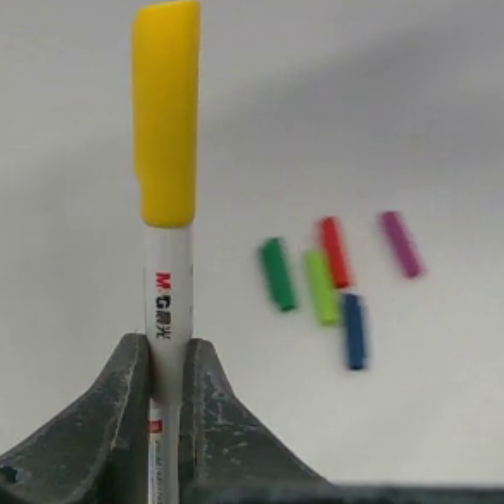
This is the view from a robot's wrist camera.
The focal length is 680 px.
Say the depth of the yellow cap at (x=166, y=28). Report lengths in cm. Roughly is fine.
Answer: 12
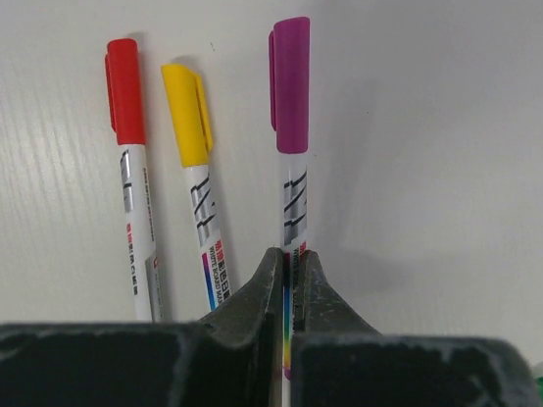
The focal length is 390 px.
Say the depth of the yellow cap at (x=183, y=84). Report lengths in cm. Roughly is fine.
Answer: 15
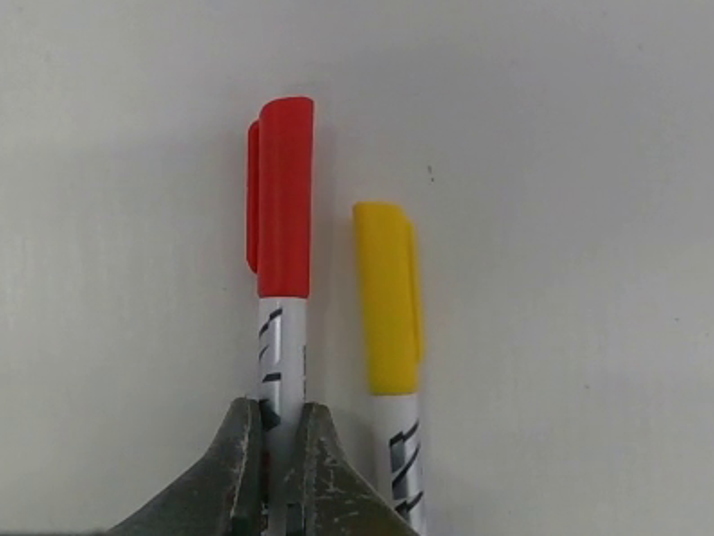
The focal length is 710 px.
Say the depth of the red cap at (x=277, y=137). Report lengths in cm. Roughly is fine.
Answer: 14
